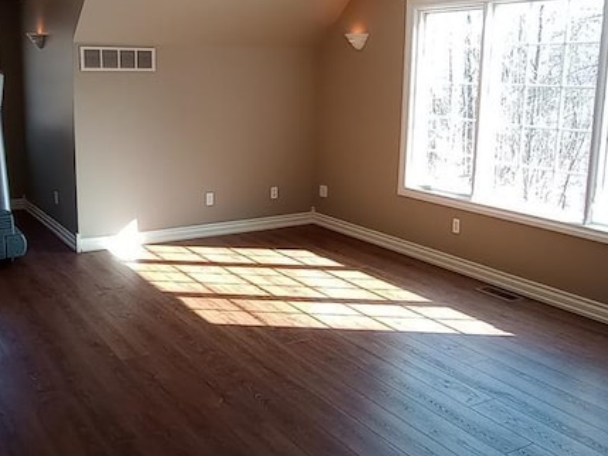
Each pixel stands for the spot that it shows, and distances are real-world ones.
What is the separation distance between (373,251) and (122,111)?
266 cm

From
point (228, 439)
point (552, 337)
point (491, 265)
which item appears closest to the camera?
point (228, 439)

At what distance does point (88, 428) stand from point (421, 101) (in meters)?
4.12

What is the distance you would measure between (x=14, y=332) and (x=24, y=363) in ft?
1.70

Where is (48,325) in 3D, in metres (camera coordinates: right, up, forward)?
(-1.69, -0.64, 4.33)

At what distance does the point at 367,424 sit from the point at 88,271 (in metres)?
3.10

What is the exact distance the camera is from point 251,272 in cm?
561

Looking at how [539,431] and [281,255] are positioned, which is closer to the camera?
[539,431]

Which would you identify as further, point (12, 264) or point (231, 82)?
point (231, 82)

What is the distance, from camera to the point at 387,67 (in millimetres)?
6206

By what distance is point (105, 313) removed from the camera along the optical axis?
15.0 ft

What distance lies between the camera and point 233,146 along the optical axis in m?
6.77

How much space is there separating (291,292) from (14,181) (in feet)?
14.3

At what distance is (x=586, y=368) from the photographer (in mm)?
3980

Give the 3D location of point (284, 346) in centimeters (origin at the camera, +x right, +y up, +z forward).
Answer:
(-13, -73, 414)

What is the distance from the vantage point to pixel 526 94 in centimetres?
519

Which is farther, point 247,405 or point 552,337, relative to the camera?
point 552,337

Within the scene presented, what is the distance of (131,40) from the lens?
19.3 ft

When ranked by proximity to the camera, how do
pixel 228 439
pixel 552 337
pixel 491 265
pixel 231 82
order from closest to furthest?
pixel 228 439 < pixel 552 337 < pixel 491 265 < pixel 231 82

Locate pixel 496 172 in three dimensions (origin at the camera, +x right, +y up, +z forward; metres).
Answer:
(1.55, 0.45, 5.52)

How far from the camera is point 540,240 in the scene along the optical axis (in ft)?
16.7

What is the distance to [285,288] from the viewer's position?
5251mm

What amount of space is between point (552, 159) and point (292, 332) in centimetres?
234
